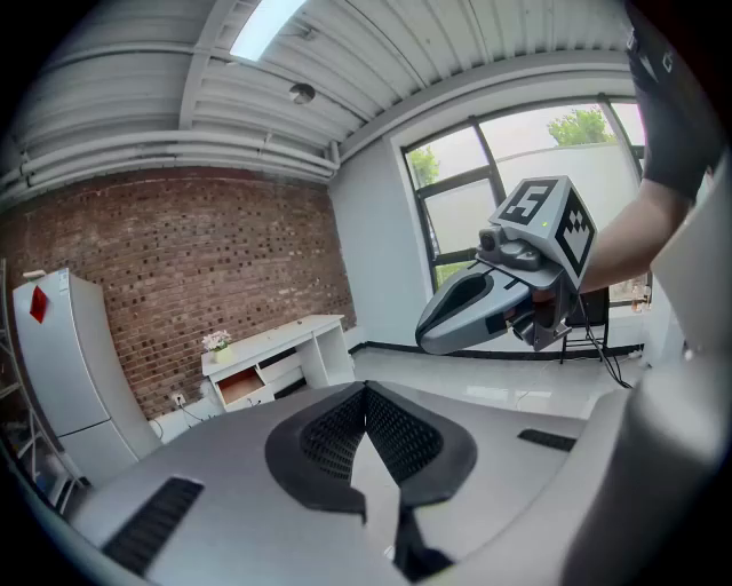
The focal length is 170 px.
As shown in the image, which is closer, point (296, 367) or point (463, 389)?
point (463, 389)

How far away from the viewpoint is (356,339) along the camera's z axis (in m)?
2.58

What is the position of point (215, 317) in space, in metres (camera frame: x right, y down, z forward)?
(-1.382, 0.219, 1.297)

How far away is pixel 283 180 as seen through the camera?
1.86 metres

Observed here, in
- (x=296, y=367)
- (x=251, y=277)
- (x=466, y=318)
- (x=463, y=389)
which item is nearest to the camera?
(x=466, y=318)

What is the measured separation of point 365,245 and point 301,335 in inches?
56.97

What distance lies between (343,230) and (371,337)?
1641 mm

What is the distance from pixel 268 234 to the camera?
1.73 meters

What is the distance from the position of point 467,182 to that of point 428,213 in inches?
22.64

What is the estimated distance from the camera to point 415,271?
1957mm

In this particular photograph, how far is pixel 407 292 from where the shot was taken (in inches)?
81.85

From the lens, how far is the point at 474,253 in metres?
1.71

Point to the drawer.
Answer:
(240,386)

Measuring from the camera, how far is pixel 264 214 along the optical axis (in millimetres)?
1696

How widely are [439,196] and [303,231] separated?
68.07 inches

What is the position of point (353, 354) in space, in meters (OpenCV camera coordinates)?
(-0.173, 0.883, 2.449)

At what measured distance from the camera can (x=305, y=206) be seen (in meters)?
2.10

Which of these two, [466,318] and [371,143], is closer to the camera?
[466,318]
